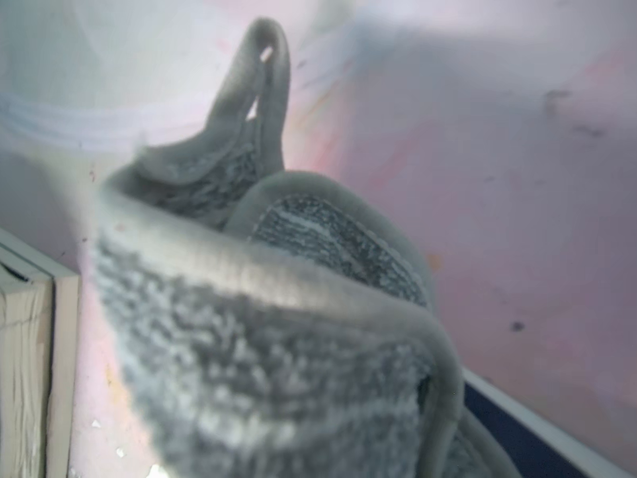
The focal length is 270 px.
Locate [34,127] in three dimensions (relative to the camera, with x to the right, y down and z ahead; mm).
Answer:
(-160, -59, 160)

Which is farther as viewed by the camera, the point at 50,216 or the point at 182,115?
the point at 50,216

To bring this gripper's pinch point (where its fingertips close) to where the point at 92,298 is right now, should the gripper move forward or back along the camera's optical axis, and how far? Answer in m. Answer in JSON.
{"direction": "forward", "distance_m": 0.063}

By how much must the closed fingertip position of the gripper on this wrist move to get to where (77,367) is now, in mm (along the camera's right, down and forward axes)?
(-154, 22, 77)

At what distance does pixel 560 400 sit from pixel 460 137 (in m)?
0.083

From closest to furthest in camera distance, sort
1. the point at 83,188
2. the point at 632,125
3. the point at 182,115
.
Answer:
the point at 632,125 < the point at 182,115 < the point at 83,188

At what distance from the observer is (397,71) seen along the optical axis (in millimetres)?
88

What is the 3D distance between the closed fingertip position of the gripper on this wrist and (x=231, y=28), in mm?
136

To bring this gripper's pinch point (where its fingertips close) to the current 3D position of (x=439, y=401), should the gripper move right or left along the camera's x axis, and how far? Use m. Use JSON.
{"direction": "right", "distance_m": 0.022}

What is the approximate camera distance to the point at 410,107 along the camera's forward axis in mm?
88

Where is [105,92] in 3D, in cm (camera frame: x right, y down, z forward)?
(-10.3, -6.6, 13.7)

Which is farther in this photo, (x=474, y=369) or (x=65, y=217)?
(x=65, y=217)

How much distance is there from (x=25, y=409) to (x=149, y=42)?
19.0cm

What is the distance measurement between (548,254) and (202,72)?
0.142m

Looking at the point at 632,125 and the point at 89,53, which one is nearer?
the point at 632,125

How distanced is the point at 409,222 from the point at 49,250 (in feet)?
0.678

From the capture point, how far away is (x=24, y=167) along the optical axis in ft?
0.549

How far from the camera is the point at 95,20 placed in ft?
0.440

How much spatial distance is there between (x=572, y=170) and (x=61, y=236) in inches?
9.41

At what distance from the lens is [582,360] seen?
77 mm

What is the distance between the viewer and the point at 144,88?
127 mm

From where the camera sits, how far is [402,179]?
0.091 meters

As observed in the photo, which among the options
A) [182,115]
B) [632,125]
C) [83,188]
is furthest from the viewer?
[83,188]

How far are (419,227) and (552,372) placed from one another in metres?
0.058

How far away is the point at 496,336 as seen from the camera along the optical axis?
0.085m

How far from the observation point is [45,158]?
0.522 ft

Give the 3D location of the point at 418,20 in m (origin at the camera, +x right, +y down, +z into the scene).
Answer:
(0.032, -0.064, 0.084)
